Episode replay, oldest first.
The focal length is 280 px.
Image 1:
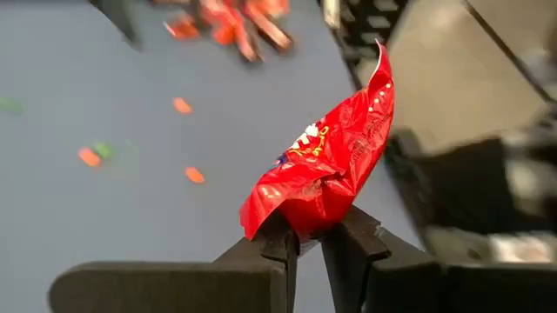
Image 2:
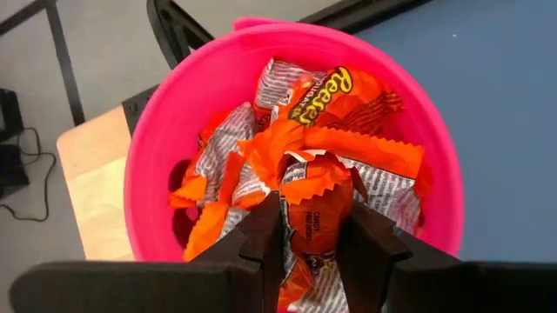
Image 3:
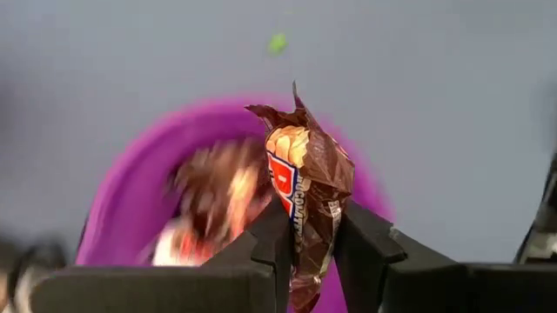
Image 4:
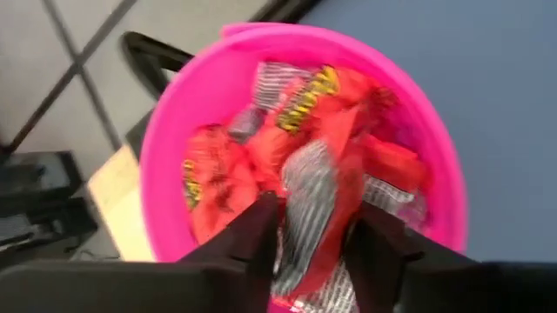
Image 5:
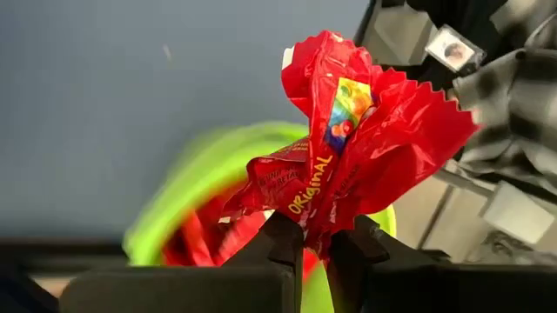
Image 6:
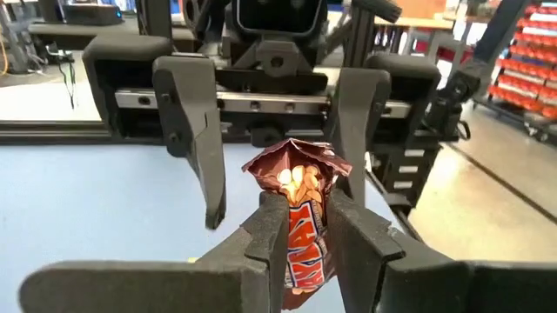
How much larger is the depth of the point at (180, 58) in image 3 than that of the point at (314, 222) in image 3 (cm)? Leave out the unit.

20.7

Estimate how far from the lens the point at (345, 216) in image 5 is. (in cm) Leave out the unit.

7.9

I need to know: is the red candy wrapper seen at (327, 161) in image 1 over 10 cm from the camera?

No

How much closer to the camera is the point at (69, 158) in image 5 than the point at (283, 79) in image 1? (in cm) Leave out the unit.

26.1

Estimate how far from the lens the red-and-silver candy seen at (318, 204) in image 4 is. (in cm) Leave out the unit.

8.3

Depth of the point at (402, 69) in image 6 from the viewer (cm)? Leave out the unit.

15.1

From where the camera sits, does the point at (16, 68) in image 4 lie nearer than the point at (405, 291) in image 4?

No

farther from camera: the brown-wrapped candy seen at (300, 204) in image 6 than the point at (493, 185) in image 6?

No

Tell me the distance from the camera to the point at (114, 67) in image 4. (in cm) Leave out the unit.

148.1

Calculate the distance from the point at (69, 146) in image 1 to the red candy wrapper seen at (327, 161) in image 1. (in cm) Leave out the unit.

40.0

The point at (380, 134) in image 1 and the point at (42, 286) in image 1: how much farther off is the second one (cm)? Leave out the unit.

19.8

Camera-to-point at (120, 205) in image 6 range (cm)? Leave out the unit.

38.1

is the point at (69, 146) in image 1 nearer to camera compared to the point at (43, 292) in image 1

No

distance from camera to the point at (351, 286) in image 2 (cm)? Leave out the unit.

8.2

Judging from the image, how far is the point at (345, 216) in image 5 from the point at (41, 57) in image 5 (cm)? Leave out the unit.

19.7

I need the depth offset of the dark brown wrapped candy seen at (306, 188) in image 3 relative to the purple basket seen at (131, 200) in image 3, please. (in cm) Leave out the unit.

-9.5

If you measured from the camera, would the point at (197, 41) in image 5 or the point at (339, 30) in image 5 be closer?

point at (197, 41) in image 5

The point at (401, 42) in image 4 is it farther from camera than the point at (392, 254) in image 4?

Yes

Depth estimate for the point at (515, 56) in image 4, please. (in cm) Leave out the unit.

17.4

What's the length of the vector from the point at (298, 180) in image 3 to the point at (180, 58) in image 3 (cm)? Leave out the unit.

26.1

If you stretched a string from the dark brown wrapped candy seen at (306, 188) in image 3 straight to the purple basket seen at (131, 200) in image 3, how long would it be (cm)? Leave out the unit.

13.8

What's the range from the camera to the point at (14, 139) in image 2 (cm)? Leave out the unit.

139.8

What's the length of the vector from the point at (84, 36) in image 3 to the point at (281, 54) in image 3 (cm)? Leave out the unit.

19.7

